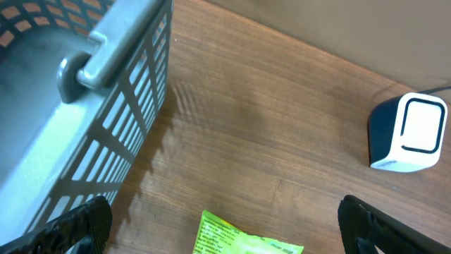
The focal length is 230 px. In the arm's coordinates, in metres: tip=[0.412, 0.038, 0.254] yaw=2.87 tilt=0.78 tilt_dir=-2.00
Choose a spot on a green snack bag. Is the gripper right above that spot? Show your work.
Green snack bag: pixel (221, 239)
Spot straight below the gripper: (197, 203)
Gap right in the picture ≈ 0.033 m
Gap up in the picture ≈ -0.046 m
Picture right, in the arm's axes = (cos(yaw), sin(yaw)) = (cos(2.87), sin(2.87)) = (-0.963, 0.268)
Picture up, in the arm's axes = (-sin(yaw), cos(yaw)) = (-0.268, -0.963)
Move = gap right * picture right + gap up * picture up = 0.033 * (-0.963, 0.268) + (-0.046) * (-0.268, -0.963) = (-0.019, 0.053) m
Goal = tip + move = (0.412, 0.038) + (-0.019, 0.053) = (0.393, 0.091) m
Distance to move = sqrt((-0.019)^2 + 0.053^2) = 0.056 m
Lined up (within 0.02 m)? 0.056 >= 0.02, so no
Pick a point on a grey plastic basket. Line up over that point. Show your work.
Grey plastic basket: pixel (83, 57)
Spot straight below the gripper: (197, 203)
Gap right in the picture ≈ -0.073 m
Gap up in the picture ≈ 0.071 m
Picture right, in the arm's axes = (cos(yaw), sin(yaw)) = (cos(2.87), sin(2.87)) = (-0.963, 0.268)
Picture up, in the arm's axes = (-sin(yaw), cos(yaw)) = (-0.268, -0.963)
Move = gap right * picture right + gap up * picture up = -0.073 * (-0.963, 0.268) + 0.071 * (-0.268, -0.963) = (0.051, -0.088) m
Goal = tip + move = (0.412, 0.038) + (0.051, -0.088) = (0.463, -0.050) m
Distance to move = sqrt(0.051^2 + (-0.088)^2) = 0.102 m
Lined up to begin with (within 0.02 m)? 0.102 >= 0.02, so no
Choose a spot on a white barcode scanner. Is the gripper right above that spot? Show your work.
White barcode scanner: pixel (407, 118)
Spot straight below the gripper: (197, 203)
Gap right in the picture ≈ 0.319 m
Gap up in the picture ≈ 0.129 m
Picture right, in the arm's axes = (cos(yaw), sin(yaw)) = (cos(2.87), sin(2.87)) = (-0.963, 0.268)
Picture up, in the arm's axes = (-sin(yaw), cos(yaw)) = (-0.268, -0.963)
Move = gap right * picture right + gap up * picture up = 0.319 * (-0.963, 0.268) + 0.129 * (-0.268, -0.963) = (-0.342, -0.039) m
Goal = tip + move = (0.412, 0.038) + (-0.342, -0.039) = (0.070, -0.001) m
Distance to move = sqrt((-0.342)^2 + (-0.039)^2) = 0.344 m
Lined up (within 0.02 m)? 0.344 >= 0.02, so no
